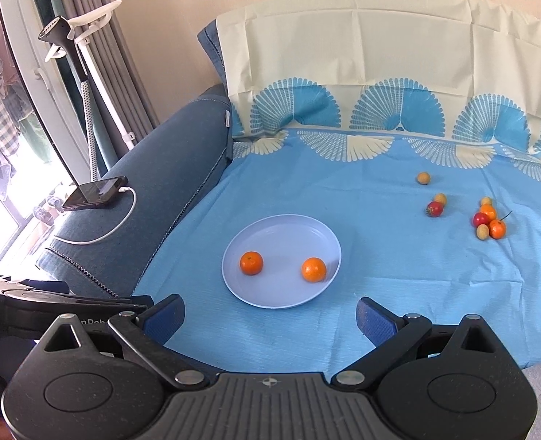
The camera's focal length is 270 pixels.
Q: How much distance separates the camera from the spot at (309,236)? [centimetres]
A: 47.8 cm.
Q: Quick one: the spot at (190,189) or the spot at (151,113), which is farther out from the camera?
A: The spot at (151,113).
Q: What's the depth of the pale blue plate in this frame? [centimetres]
Write 'absent' for anything that's not in the picture.
A: 50.5 cm.
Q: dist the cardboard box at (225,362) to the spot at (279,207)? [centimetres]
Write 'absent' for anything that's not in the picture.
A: absent
Q: Can the camera see the phone right now? (Y/N)
A: Y.
Q: What's nearer the camera in this picture, the patterned cloth at (383,63) or the spot at (191,370)? Write 'absent' for anything that's not in the picture.
A: The spot at (191,370).
